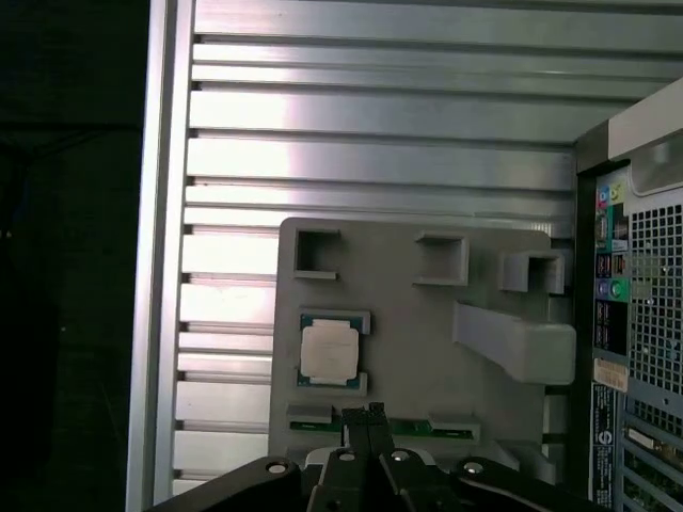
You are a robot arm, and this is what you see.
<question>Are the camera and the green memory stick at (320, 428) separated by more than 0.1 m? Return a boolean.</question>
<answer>true</answer>
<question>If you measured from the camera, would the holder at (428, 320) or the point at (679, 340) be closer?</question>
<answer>the point at (679, 340)</answer>
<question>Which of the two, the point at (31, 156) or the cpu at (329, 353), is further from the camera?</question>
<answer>the point at (31, 156)</answer>
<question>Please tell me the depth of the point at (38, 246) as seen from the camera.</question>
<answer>around 1.177 m</answer>
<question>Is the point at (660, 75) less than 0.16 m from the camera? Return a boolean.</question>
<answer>false</answer>
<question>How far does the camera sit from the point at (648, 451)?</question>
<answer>around 0.272 m</answer>
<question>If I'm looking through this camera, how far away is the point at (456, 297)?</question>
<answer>around 0.337 m</answer>
